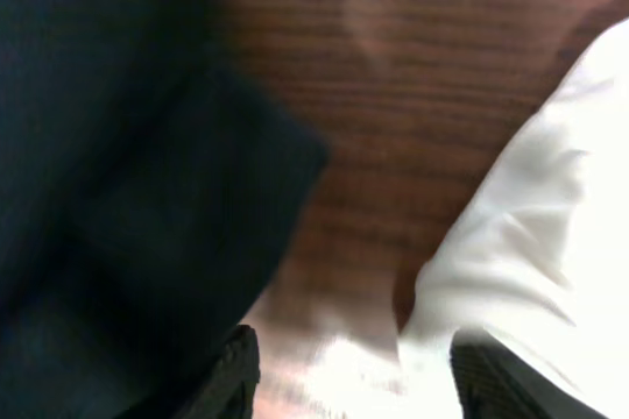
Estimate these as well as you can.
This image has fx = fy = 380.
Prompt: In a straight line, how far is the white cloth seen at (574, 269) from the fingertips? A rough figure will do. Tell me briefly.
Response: From the fingertips, the distance to the white cloth seen at (574, 269) comes to 65 millimetres.

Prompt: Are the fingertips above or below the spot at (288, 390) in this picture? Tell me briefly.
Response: The fingertips appear above the spot at (288, 390) in the picture.

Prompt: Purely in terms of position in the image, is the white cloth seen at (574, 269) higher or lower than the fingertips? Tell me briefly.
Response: In the image, the white cloth seen at (574, 269) appears higher than the fingertips.

